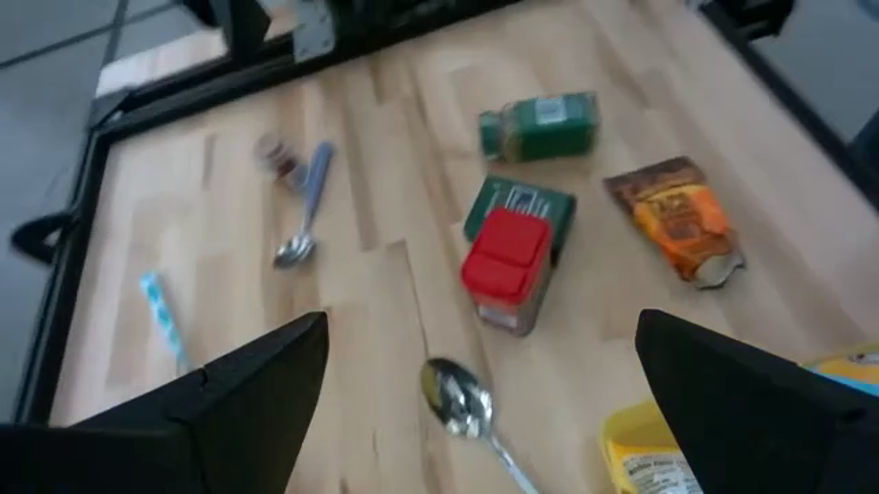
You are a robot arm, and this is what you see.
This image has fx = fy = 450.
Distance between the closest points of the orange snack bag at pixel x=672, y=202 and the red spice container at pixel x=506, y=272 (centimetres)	9
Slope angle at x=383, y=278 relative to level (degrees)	0
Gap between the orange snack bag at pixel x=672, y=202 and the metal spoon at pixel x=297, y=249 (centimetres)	28
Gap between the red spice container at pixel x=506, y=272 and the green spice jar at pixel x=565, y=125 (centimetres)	11
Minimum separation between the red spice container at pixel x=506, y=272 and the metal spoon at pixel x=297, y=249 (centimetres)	18
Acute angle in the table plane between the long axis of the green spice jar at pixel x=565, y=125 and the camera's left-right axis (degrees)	1
